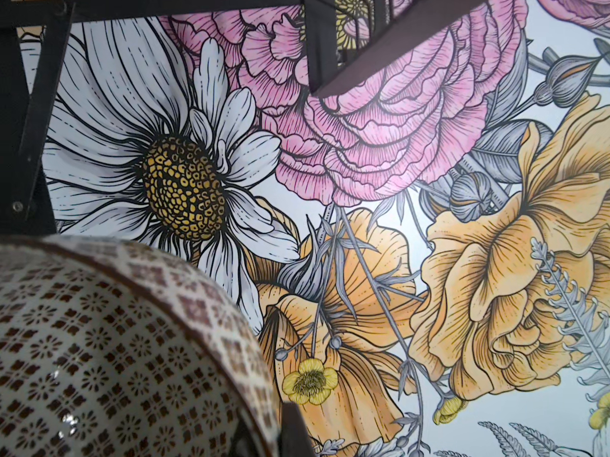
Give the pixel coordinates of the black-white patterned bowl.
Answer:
[63,381]

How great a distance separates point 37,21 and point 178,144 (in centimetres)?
15.7

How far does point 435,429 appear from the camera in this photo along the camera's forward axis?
1.442 feet

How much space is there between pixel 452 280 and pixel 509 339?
111 millimetres

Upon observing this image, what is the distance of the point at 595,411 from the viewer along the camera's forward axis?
48.1 cm

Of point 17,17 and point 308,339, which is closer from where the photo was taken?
point 17,17

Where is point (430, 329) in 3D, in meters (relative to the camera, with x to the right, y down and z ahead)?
(0.146, 0.114, 0.412)

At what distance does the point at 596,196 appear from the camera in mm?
421

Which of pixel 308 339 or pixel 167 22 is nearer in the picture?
pixel 167 22

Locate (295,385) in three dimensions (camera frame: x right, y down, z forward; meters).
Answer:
(-0.013, 0.174, 0.390)

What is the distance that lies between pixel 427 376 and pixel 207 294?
41.0cm

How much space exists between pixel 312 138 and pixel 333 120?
2.7 cm

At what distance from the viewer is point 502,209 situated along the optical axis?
1.315 ft

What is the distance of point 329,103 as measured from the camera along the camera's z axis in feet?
1.119

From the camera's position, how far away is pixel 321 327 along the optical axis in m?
0.383

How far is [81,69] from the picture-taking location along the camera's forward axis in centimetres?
29.3

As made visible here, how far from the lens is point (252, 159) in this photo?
33.6 cm

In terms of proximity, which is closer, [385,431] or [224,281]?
[224,281]
